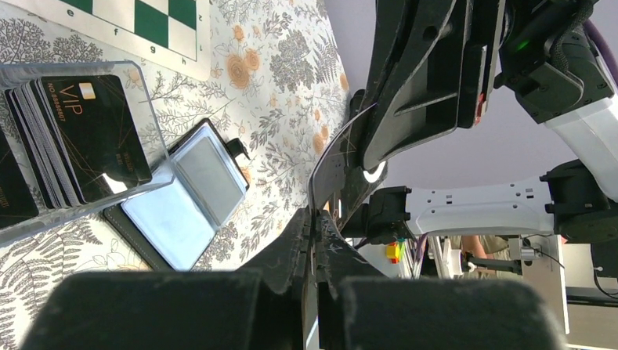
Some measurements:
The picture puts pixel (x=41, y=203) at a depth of 9.5 inches.
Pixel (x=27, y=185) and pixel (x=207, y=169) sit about 6.1 inches from each other.
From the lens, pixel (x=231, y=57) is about 17.2 inches away.
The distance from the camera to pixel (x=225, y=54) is 16.7 inches.
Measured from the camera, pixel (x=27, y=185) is 9.2 inches away.
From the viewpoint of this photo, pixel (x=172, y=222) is 12.9 inches away.
